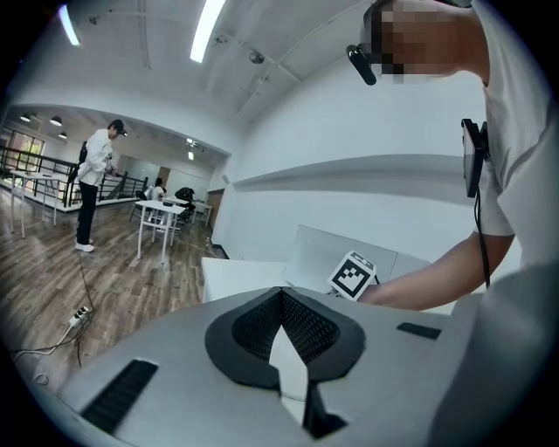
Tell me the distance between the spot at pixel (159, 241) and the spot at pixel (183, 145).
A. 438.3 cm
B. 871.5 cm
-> A. 438.3 cm
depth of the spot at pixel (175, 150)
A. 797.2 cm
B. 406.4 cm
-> B. 406.4 cm
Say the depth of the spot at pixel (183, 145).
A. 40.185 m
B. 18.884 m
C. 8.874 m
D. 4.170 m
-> D. 4.170 m
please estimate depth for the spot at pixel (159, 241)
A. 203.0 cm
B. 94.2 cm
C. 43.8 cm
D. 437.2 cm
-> A. 203.0 cm
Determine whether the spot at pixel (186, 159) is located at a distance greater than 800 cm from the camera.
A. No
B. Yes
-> A. No
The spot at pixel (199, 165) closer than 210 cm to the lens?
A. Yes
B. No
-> B. No
